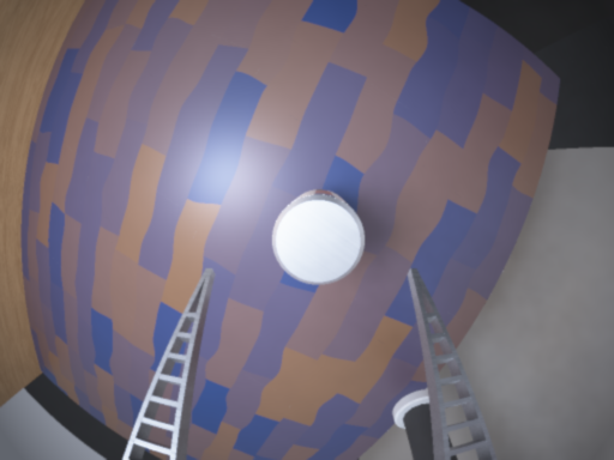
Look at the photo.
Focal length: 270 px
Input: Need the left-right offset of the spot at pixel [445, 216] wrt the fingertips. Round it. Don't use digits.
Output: seven inches right
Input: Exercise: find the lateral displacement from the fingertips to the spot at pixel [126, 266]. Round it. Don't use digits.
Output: eleven inches left
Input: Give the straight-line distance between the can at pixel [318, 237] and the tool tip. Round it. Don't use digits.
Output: three inches
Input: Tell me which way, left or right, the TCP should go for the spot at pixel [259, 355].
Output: left
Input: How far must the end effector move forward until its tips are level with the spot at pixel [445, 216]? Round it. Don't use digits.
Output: six inches
